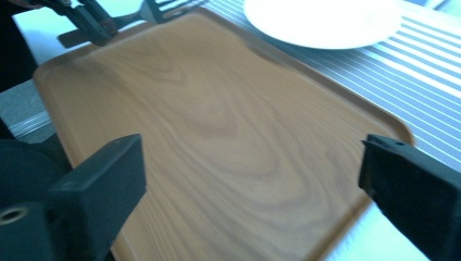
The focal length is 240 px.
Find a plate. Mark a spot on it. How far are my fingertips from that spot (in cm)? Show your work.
Where the fingertips would meet: pixel (248, 144), depth ≈ 11.2 cm
Plate: pixel (319, 24), depth ≈ 35.0 cm
Forward = object depth - fingertip depth = 35.0 - 11.2 = 23.8 cm
Right of the fingertips ≈ 12.4 cm
Down from the fingertips ≈ -16.4 cm
Total distance = sqrt(forward^2 + right^2 + down^2) = sqrt(23.8^2 + 12.4^2 + (-16.4)^2) = 31.5 cm
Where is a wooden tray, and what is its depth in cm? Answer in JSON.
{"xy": [253, 127], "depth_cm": 24.1}
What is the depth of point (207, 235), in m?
0.181
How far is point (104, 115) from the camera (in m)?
0.261
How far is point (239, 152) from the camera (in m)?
0.224
